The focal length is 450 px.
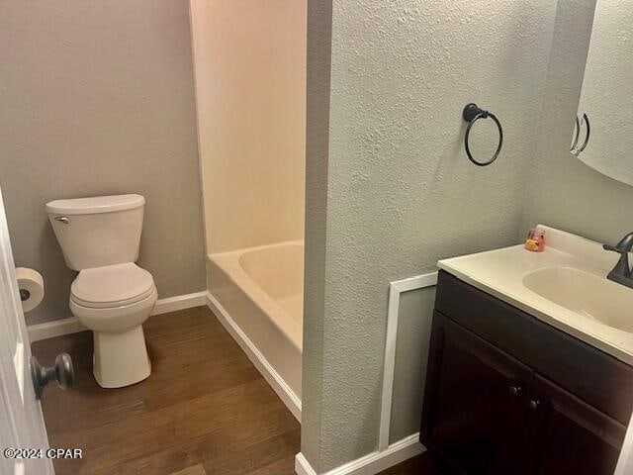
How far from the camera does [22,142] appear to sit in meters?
2.21

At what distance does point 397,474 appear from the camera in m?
1.68

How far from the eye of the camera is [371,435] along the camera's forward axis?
162 cm

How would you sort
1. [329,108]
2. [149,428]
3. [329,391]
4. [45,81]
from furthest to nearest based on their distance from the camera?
[45,81] > [149,428] > [329,391] > [329,108]

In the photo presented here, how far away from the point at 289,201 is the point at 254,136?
475mm

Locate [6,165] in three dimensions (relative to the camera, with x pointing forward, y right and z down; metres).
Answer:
(2.21, -1.52, -0.35)

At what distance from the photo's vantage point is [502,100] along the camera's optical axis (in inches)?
59.5

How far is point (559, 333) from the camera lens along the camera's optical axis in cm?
113

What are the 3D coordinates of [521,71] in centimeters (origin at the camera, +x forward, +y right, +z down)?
(152, 70, -56)

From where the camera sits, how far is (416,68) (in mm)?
1285

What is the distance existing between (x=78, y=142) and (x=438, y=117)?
188 cm

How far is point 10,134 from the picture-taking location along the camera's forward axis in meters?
2.18

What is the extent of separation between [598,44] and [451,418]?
51.4 inches

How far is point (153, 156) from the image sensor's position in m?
2.54

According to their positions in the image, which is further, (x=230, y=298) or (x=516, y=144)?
(x=230, y=298)

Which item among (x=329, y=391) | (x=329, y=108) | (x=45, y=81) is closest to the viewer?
(x=329, y=108)

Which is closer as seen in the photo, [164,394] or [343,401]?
[343,401]

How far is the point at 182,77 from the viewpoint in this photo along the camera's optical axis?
8.23 ft

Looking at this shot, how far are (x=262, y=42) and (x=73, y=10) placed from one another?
95 cm

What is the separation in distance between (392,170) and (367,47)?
0.35m

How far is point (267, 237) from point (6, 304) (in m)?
2.33

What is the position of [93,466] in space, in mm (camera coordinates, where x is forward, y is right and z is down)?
(1666, -828, 850)

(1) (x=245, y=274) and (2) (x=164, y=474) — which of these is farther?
(1) (x=245, y=274)
